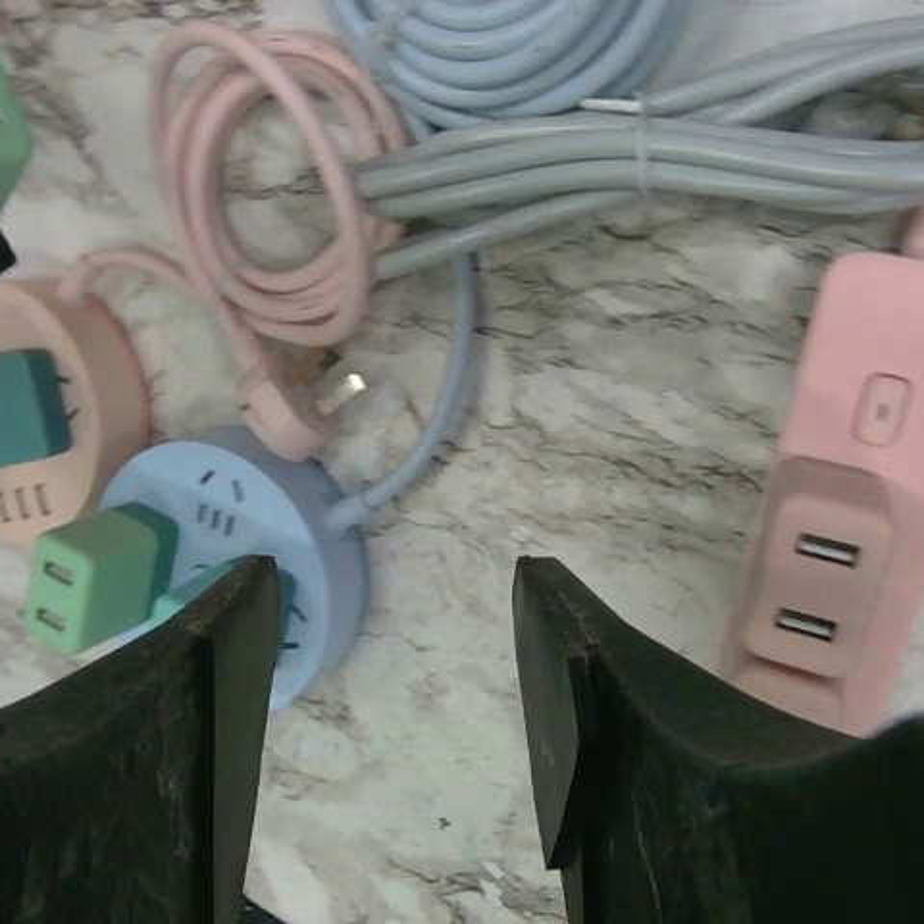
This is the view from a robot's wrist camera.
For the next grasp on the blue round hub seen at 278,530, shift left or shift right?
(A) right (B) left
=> B
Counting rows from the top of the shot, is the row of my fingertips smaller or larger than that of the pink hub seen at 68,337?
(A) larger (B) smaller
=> A
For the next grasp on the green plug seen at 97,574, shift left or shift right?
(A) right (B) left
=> B
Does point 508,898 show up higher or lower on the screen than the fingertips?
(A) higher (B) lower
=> B
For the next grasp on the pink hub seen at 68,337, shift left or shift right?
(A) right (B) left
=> B
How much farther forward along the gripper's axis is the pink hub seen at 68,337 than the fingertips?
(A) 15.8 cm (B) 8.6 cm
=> A
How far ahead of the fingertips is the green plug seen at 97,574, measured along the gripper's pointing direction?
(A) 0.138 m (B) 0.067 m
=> B
